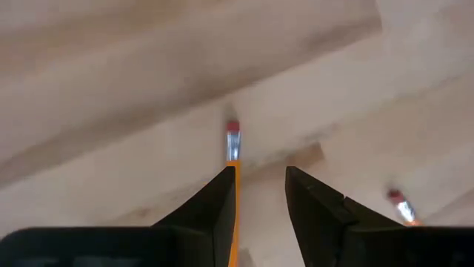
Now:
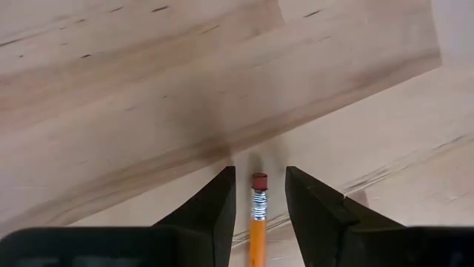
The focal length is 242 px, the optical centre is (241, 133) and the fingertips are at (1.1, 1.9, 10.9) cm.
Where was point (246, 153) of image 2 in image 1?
[221, 103]
